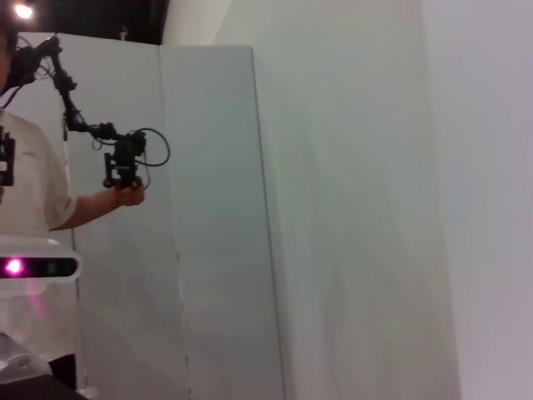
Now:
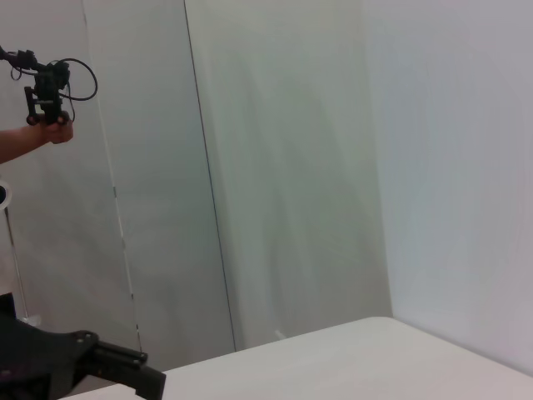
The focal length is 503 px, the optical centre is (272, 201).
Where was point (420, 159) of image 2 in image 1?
[494, 254]
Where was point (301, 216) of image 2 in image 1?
[362, 293]
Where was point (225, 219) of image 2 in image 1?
[283, 287]
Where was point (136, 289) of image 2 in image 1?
[191, 354]
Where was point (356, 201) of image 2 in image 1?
[421, 284]
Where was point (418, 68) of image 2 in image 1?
[491, 161]
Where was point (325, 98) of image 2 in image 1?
[390, 177]
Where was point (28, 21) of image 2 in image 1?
[112, 93]
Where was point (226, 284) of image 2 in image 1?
[280, 355]
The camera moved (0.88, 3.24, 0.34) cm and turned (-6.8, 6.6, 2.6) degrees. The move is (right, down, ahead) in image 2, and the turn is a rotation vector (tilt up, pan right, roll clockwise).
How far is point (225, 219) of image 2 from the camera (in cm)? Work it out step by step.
Same point in image 1: (283, 287)
Lens distortion: small
Without the rotation = (283, 287) rotated by (6.8, -6.6, -2.6) degrees = (228, 227)
Parallax in y = 227 - 219 = 8 px, too small to triangulate
Depth by eye ≈ 190.3 cm
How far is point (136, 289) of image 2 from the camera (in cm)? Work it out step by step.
Same point in image 1: (191, 354)
Lens distortion: small
Without the rotation = (191, 354) rotated by (6.8, -6.6, -2.6) degrees = (139, 298)
Parallax in y = 298 - 289 = 9 px, too small to triangulate
Depth by eye ≈ 189.1 cm
